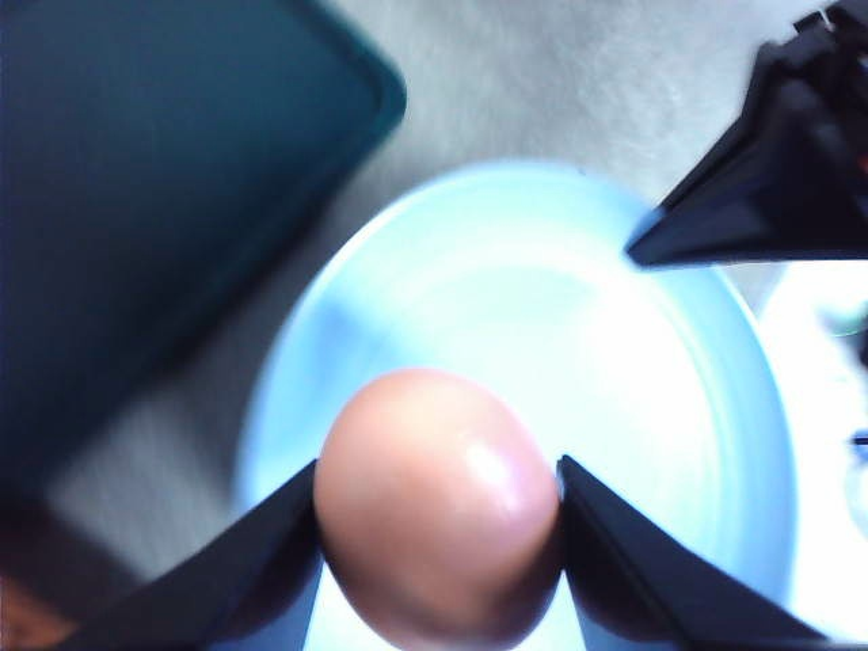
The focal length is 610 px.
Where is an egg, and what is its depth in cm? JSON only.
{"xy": [437, 502], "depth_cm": 9.0}
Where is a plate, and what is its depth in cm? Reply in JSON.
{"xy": [612, 339], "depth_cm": 23.2}
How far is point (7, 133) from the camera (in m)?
0.26
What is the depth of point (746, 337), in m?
0.22
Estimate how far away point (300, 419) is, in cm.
18.1
